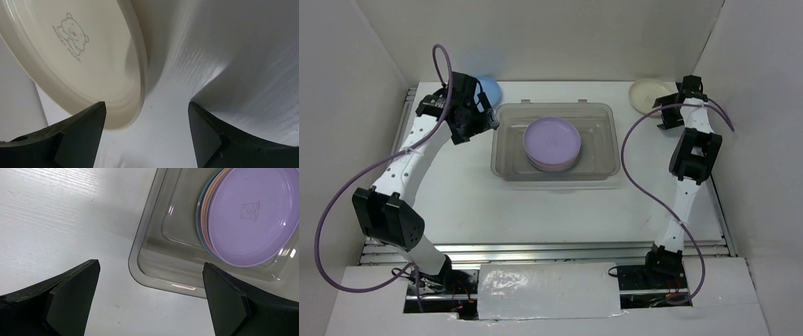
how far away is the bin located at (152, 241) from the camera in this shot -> ~36.9 cm
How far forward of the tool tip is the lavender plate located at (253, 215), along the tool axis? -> ~18.6 cm
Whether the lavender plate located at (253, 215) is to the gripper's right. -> Yes
